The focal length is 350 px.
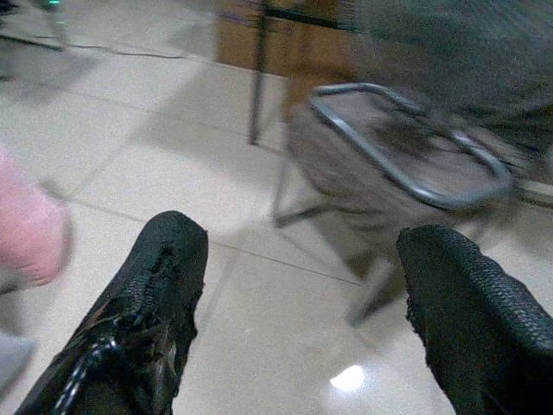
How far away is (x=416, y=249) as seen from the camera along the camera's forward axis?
0.094m

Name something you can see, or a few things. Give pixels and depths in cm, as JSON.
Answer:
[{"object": "pillow", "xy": [25, 226], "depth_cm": 78.5}]

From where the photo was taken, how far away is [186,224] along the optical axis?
0.092 m

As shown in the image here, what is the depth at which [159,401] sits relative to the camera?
65mm

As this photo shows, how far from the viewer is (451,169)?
2.062 feet

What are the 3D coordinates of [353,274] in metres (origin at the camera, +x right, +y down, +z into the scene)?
(0.209, 0.184, 0.944)

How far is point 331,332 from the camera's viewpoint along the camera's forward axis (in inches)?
32.75

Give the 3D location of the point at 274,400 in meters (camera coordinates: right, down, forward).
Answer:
(-0.003, 0.399, 0.723)

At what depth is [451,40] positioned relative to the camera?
495 millimetres

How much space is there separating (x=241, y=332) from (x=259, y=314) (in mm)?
61

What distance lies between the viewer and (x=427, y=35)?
52.2 cm

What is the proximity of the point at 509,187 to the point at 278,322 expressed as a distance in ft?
1.821

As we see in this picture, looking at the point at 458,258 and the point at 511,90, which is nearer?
the point at 458,258

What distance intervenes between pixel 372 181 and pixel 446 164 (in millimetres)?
154

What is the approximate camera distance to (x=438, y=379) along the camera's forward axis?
81 millimetres

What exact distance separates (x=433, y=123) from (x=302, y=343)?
0.559 m

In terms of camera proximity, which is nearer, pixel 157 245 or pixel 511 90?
pixel 157 245

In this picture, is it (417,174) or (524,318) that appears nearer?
(524,318)
